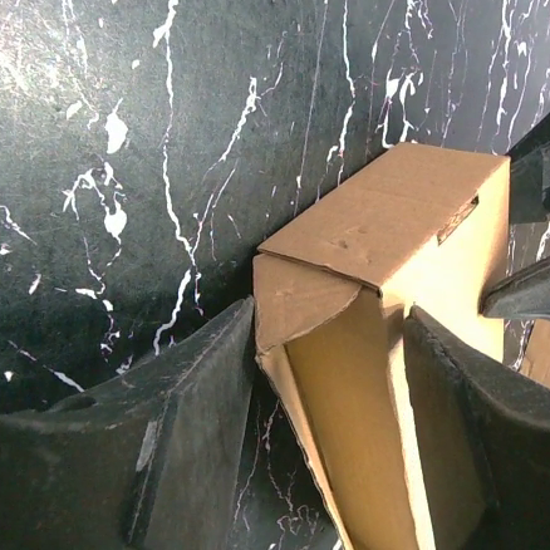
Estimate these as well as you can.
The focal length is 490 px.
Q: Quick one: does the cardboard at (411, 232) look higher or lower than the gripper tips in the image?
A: Higher.
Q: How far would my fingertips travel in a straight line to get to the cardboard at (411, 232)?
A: 36 mm.
